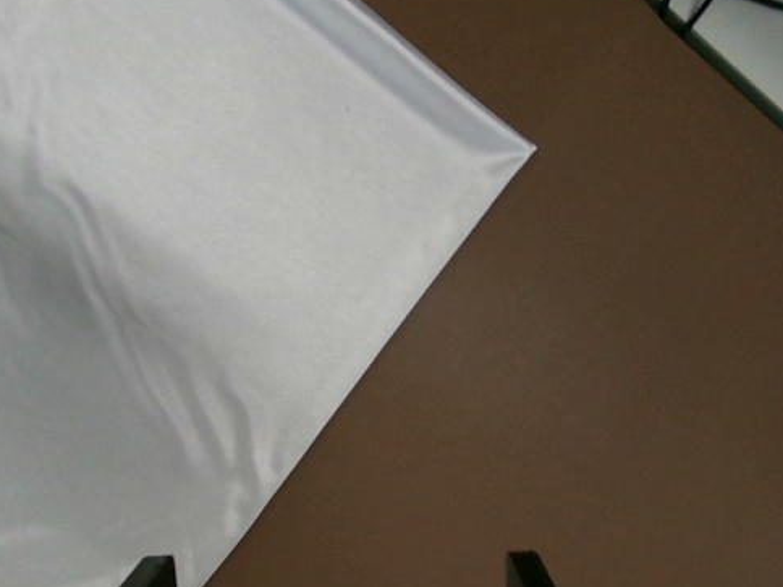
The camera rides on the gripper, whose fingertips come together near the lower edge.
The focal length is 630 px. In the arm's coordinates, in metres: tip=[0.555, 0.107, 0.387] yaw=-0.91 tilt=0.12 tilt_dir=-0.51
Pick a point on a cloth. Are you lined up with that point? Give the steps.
Cloth: at (215, 177)
Going straight down, the gripper lands at: (318, 379)
Gap right in the image ≈ -0.082 m
Gap up in the image ≈ 0.174 m
Image right, in the arm's axes = (cos(yaw), sin(yaw)) = (cos(-0.91), sin(-0.91)) = (0.614, -0.790)
Image up, in the arm's axes = (-sin(yaw), cos(yaw)) = (0.790, 0.614)
Move = gap right × image right + gap up × image up = -0.082 × (0.614, -0.790) + 0.174 × (0.790, 0.614) = (0.087, 0.172) m
Target = tip + move = (0.555, 0.107) + (0.087, 0.172) = (0.642, 0.279) m
Length of the move = √(0.087² + 0.172²) = 0.193 m
Lined up (within 0.02 m)? 0.193 ≥ 0.02, so no
